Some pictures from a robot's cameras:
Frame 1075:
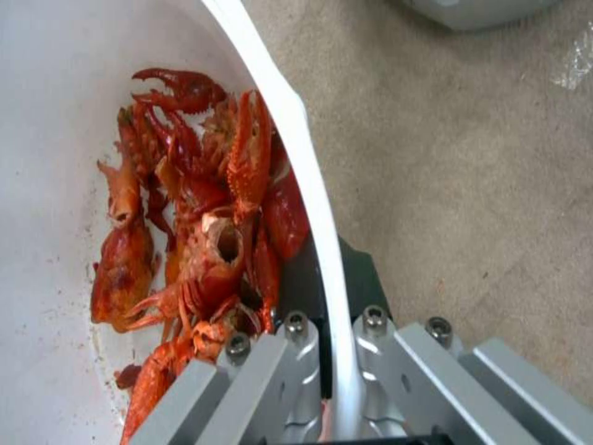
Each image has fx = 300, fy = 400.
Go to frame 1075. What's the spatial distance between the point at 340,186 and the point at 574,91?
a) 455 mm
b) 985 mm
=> a
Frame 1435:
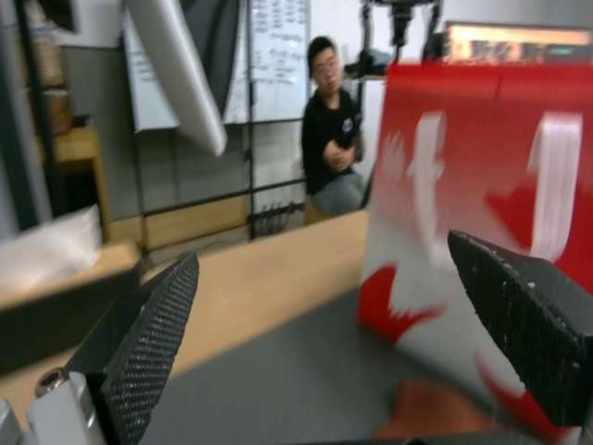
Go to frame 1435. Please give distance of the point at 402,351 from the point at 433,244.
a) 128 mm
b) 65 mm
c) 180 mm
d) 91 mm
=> a
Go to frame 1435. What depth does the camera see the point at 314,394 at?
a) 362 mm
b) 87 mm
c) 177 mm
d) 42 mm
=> a
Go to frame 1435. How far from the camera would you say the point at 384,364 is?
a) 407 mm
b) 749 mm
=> a
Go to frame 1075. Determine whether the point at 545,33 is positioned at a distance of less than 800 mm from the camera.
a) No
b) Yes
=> b
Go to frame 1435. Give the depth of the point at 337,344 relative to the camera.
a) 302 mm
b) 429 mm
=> b
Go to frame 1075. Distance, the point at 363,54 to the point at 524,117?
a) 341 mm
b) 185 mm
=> a
